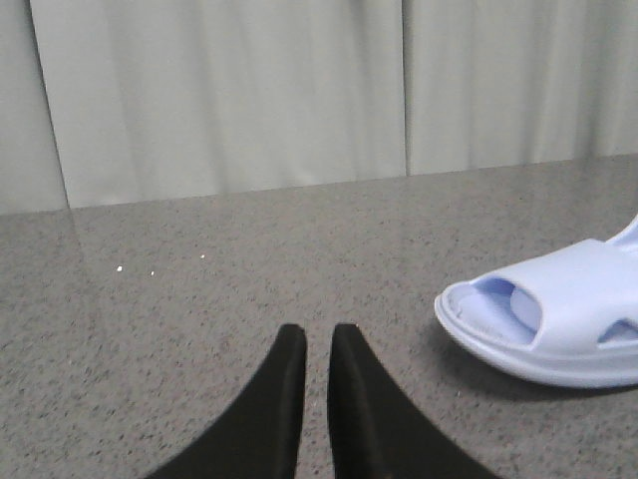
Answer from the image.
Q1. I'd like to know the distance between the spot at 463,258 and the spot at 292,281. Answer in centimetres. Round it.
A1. 15

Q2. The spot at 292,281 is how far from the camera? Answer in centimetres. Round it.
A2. 41

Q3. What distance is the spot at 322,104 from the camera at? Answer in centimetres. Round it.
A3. 62

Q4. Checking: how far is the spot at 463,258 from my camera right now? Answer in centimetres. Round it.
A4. 44

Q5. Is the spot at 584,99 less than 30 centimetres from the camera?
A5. No

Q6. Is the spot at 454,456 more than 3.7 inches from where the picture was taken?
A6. No

